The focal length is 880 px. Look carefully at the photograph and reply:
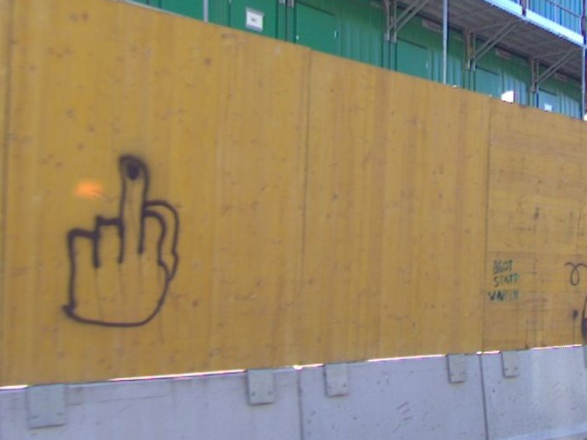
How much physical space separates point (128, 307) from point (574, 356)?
15.1ft

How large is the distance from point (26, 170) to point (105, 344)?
3.29 feet

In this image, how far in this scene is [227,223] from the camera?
5.35 meters

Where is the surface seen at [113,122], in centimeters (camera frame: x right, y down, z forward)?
(-98, -51, 485)

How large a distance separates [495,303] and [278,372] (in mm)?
2362

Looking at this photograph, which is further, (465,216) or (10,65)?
(465,216)

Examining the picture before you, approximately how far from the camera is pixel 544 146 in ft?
24.9

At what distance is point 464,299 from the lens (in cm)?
690

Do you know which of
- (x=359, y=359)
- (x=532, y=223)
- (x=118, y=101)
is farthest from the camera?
(x=532, y=223)

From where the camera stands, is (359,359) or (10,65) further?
(359,359)

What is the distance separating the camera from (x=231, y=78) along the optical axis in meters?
5.32

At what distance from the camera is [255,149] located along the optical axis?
5481mm

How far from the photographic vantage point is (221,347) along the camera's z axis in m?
5.30

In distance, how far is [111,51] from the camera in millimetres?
4819

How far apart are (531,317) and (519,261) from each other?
0.51 meters

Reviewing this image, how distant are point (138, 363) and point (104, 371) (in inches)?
8.4

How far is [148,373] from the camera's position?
16.3 ft

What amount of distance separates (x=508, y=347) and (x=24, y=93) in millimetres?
4463

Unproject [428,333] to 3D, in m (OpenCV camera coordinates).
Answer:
(1.03, 0.83, 6.62)

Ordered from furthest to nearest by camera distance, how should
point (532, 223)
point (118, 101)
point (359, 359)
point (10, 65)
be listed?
point (532, 223)
point (359, 359)
point (118, 101)
point (10, 65)

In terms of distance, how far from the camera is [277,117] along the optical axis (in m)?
5.59

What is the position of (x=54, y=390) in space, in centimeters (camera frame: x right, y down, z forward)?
(-125, 86, 454)
